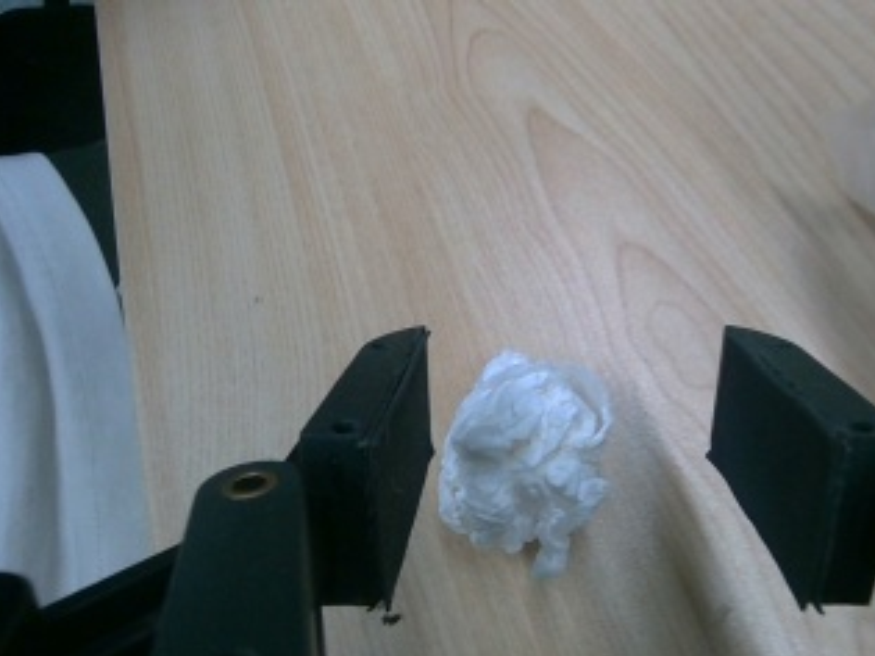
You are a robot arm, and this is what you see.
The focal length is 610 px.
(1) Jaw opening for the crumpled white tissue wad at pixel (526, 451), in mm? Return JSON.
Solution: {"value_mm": 34}
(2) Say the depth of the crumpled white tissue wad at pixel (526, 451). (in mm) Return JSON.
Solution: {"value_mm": 122}
